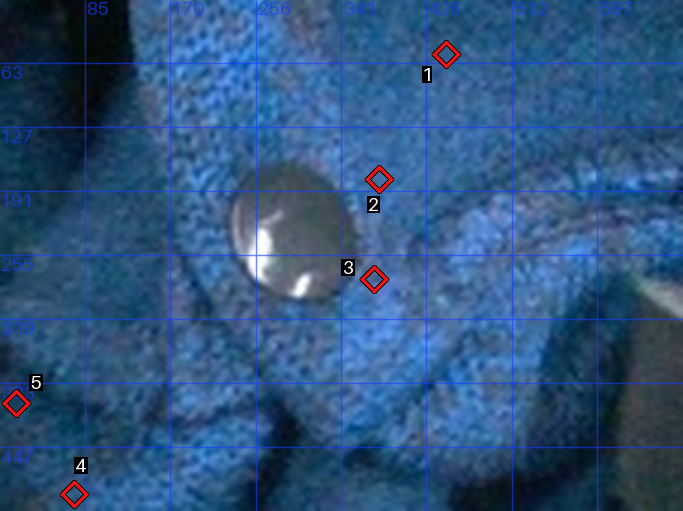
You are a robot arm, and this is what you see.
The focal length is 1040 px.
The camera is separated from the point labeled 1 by 10 centimetres.
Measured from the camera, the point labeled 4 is 9 centimetres away.
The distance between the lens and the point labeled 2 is 10 centimetres.
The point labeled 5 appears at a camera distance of 9 centimetres.
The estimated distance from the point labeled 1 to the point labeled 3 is 2 centimetres.
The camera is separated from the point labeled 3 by 10 centimetres.
